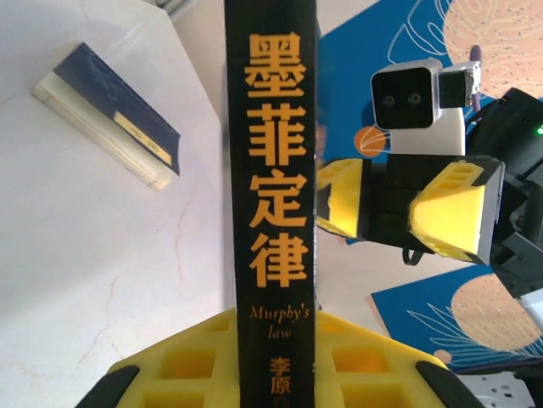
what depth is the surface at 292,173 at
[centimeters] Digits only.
5.4
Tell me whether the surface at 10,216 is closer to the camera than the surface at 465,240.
no
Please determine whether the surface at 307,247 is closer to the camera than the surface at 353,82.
yes
